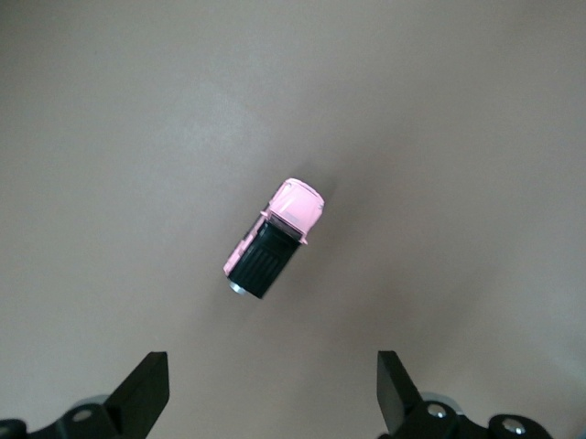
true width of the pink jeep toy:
5.2 cm.
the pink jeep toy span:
13.4 cm.
